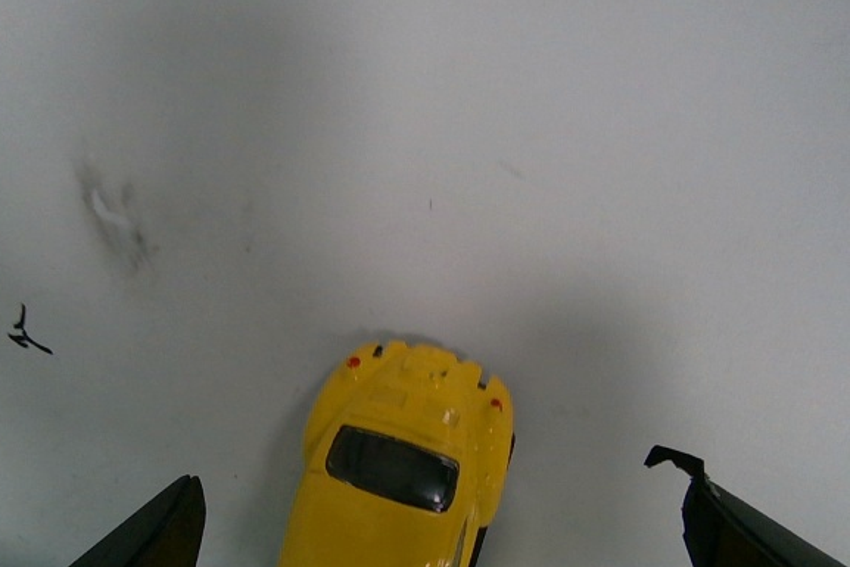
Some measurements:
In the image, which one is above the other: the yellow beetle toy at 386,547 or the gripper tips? the gripper tips
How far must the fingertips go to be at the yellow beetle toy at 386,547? around 2.1 cm
